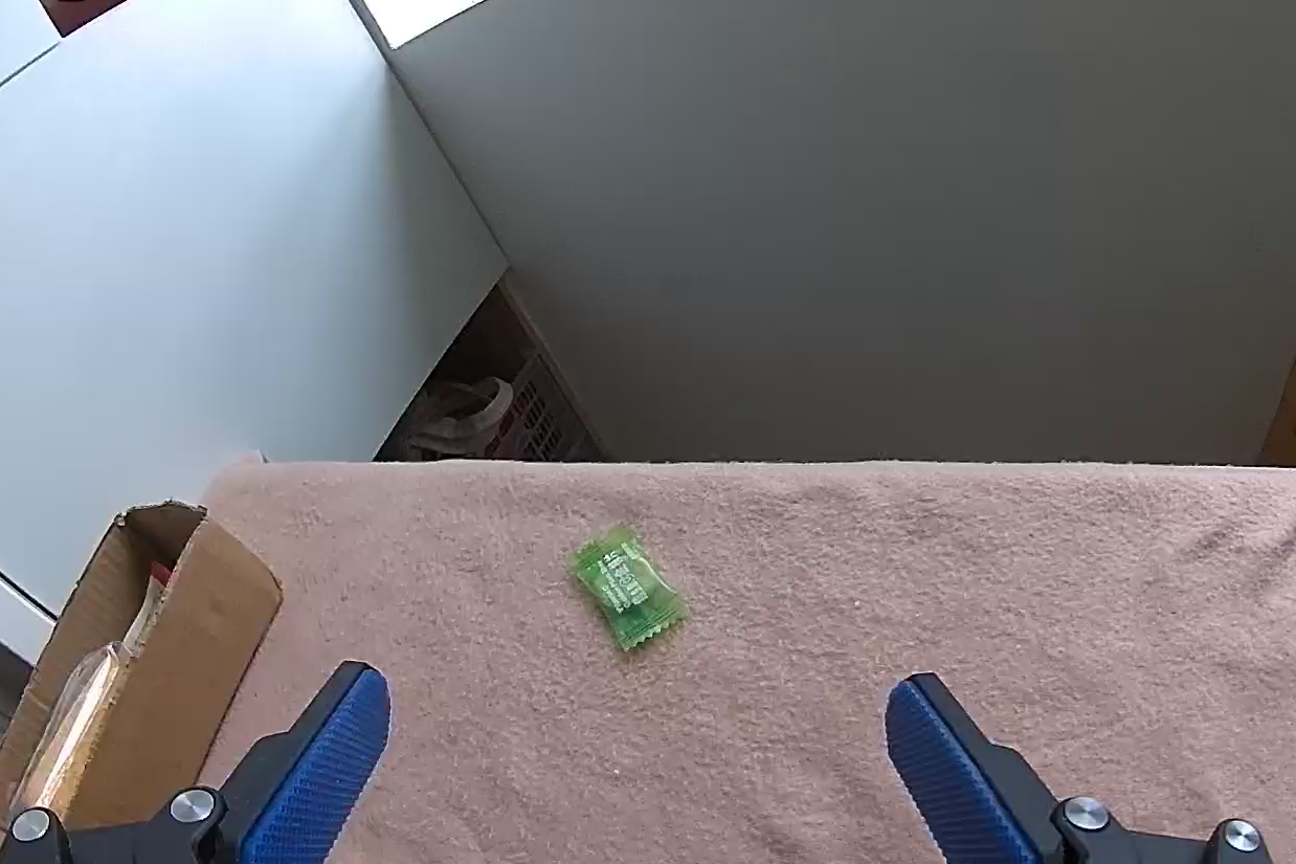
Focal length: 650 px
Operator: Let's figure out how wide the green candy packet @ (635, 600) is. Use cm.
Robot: 2.3
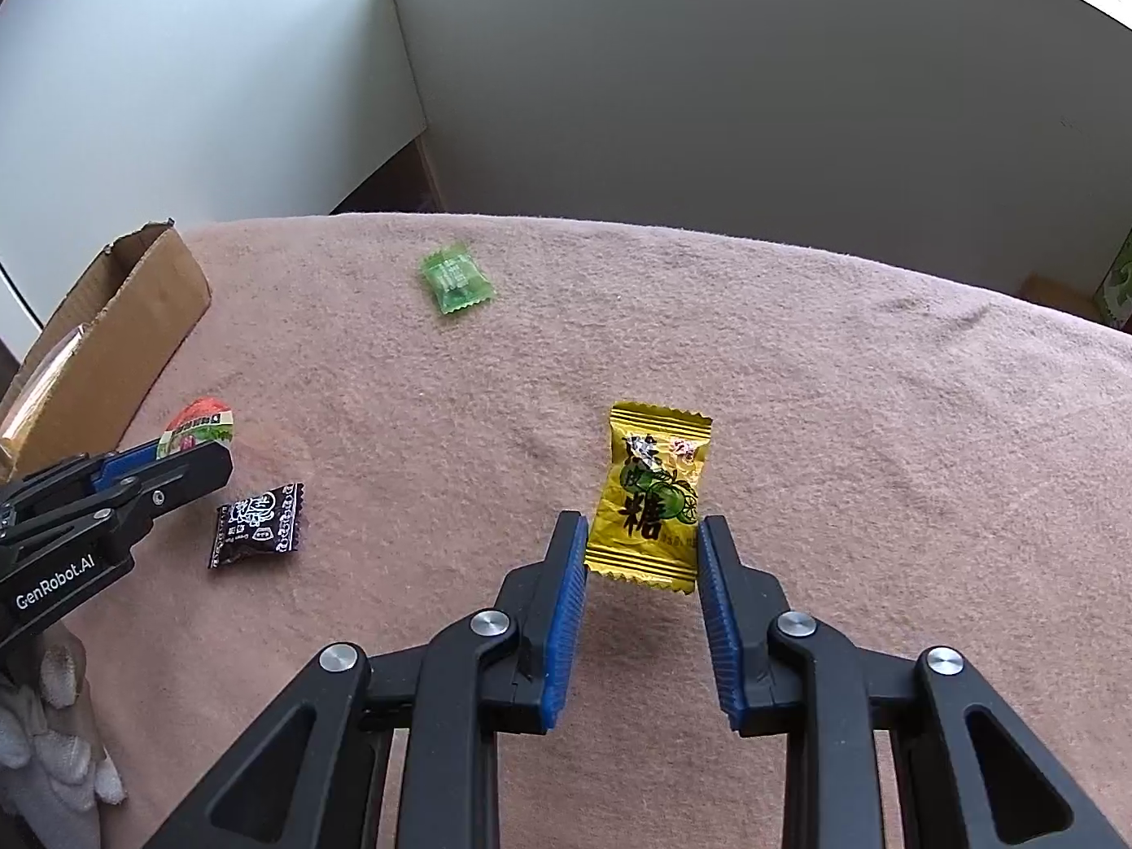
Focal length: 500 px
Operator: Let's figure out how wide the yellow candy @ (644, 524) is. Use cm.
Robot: 2.4
